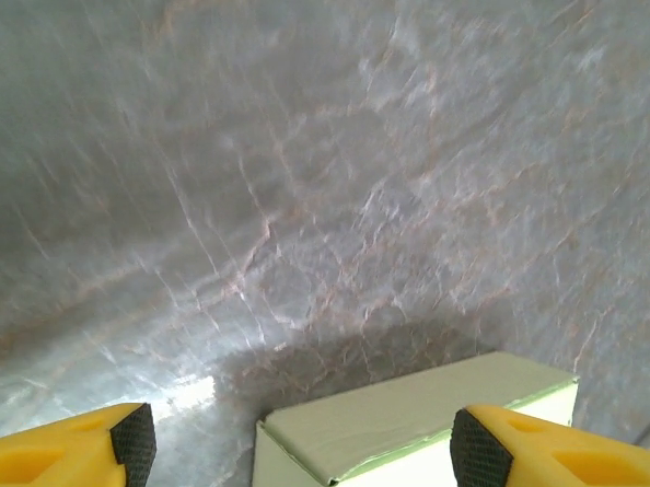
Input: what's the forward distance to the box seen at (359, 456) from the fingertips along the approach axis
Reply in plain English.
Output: Along the tool axis, the box sits beyond the tool tip by 22 millimetres.
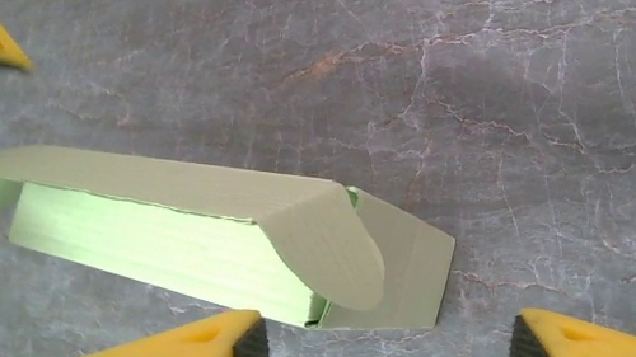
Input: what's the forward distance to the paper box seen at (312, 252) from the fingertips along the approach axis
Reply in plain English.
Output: Along the tool axis, the paper box sits beyond the tool tip by 24 millimetres.
